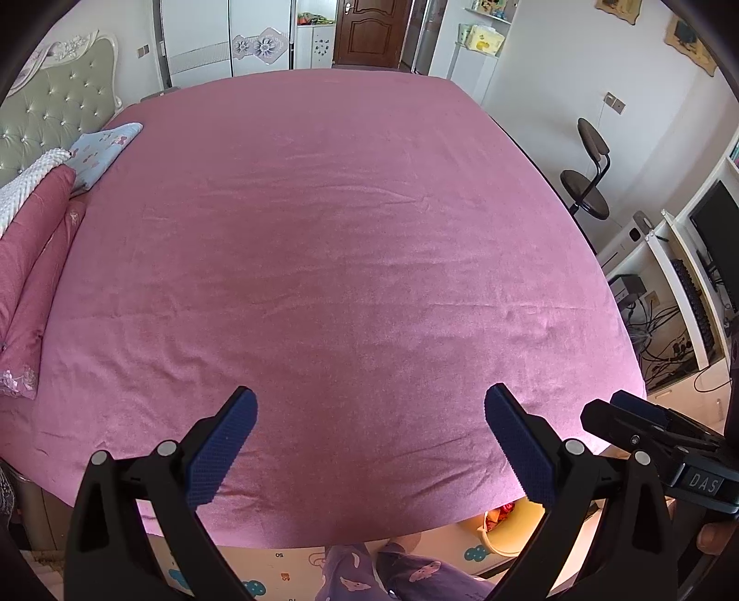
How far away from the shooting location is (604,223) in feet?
4.290

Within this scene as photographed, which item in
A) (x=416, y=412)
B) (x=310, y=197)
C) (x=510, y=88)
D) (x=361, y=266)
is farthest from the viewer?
(x=510, y=88)

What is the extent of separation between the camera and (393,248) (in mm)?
559

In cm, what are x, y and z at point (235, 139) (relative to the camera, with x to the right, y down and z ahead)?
(-42.9, -53.7, 70.9)

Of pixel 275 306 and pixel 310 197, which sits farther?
pixel 310 197

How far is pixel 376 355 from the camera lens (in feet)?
1.485

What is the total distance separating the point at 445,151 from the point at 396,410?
0.769 meters

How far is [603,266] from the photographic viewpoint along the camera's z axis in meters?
1.183

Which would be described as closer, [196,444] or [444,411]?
[196,444]

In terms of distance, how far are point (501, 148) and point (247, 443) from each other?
1.170 m

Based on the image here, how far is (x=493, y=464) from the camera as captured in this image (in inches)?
14.62

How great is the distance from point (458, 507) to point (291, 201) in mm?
679

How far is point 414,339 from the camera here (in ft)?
1.552

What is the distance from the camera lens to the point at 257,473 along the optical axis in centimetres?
33.9

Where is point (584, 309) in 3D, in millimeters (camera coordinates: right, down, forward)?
(522, 0, 549)

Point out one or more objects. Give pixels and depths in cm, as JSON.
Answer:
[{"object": "bed", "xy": [350, 258], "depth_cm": 53.6}, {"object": "yellow bin", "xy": [500, 536], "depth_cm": 63.9}]

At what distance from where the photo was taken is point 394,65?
2.894 m

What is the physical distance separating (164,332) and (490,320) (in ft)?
2.027
